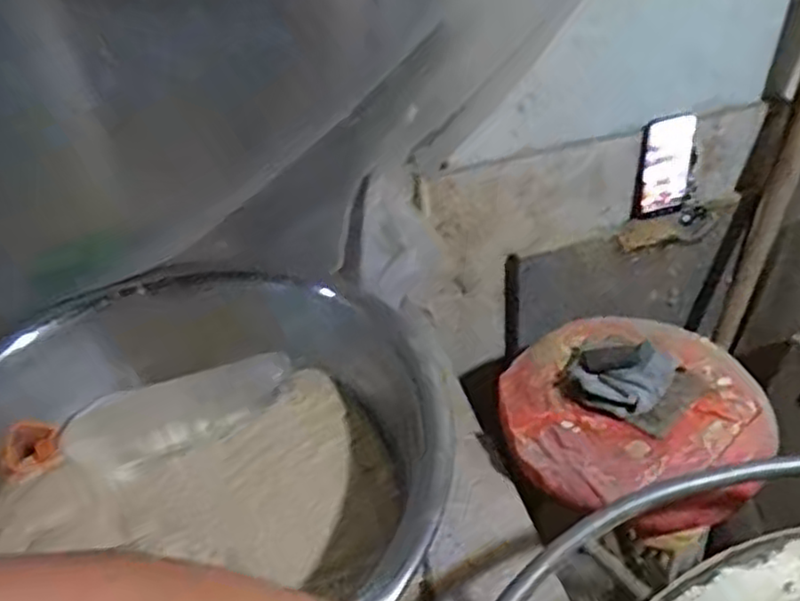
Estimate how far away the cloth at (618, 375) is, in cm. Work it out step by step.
Edges: (561, 377), (675, 377)
Physical size across the view ≈ 14.3 cm
Size in pixels = 675 - 561 = 114 px
Focal length ≈ 710 px
Distance = focal length · physical size / size in pixels = 710 · 14.3 / 114 = 89.1 cm
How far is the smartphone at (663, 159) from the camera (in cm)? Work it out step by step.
Edges: (673, 115), (658, 216)
Physical size across the view ≈ 15.7 cm
Size in pixels = √((673 - 658)² + (216 - 115)²) = 102 px
Distance = focal length · physical size / size in pixels = 710 · 15.7 / 102 = 109.3 cm
